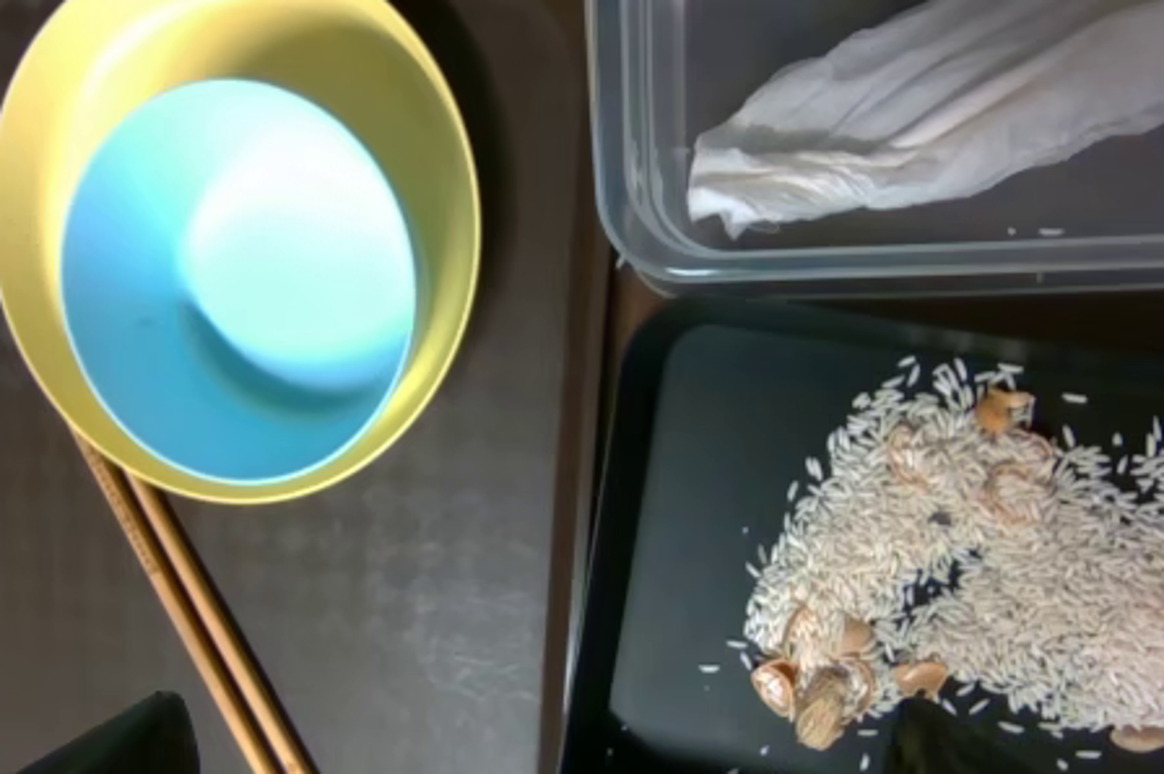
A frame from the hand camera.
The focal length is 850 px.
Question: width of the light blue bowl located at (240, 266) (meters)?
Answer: 0.112 meters.

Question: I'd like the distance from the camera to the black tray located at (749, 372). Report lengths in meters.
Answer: 0.271 meters.

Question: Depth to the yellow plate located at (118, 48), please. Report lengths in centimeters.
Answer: 28.8 centimeters.

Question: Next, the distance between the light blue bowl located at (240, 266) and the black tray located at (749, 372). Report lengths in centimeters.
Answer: 18.1 centimeters.

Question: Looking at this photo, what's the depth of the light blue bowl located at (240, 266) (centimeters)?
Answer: 30.1 centimeters.

